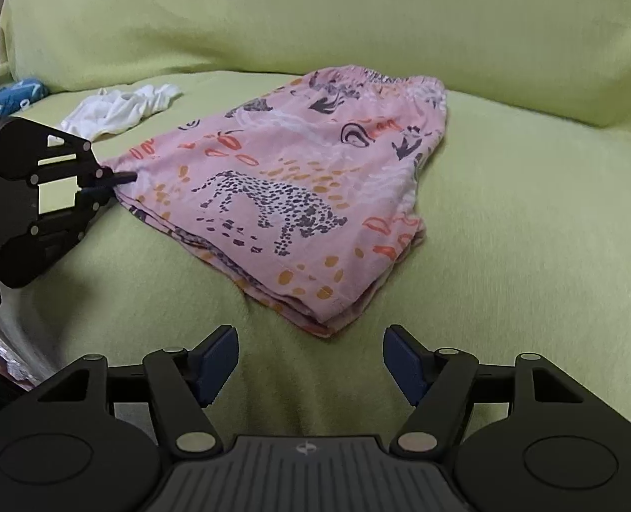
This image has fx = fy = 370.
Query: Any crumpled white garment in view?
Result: Yes.
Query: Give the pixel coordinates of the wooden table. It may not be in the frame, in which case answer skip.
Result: skip
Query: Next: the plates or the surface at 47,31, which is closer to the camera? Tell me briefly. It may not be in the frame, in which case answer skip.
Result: skip
